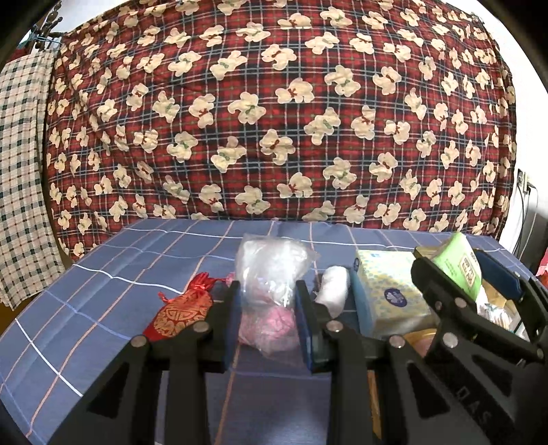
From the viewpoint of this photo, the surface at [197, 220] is 487 millimeters away.
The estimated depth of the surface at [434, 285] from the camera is 82 millimeters.
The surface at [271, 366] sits 162 millimeters from the camera.
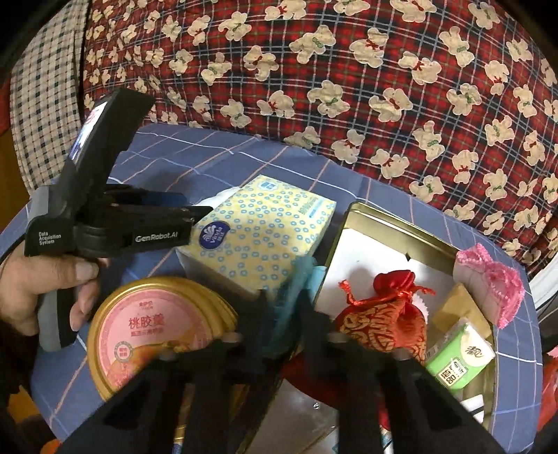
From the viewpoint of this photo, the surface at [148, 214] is 116 millimeters away.
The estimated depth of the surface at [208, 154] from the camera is 353 millimeters.
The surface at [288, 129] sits 388 millimeters from the camera.
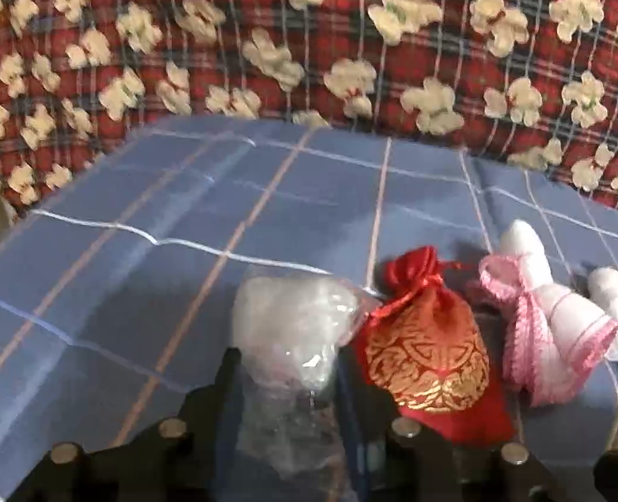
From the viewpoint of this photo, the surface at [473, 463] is 66 millimeters away.
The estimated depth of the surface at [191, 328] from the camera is 176 millimeters.
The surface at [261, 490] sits 116 millimeters from the camera.
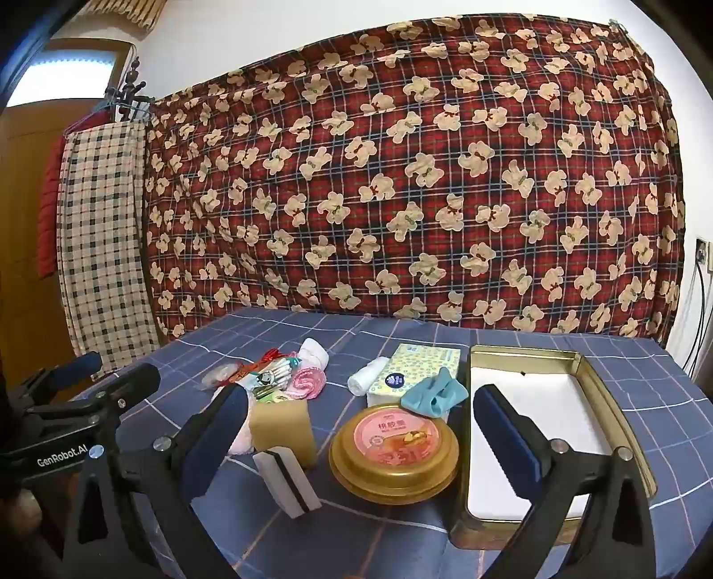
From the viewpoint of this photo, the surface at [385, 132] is 489 millimeters away.
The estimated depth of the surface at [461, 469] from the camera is 200 millimeters.
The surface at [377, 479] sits 181 millimeters from the camera.
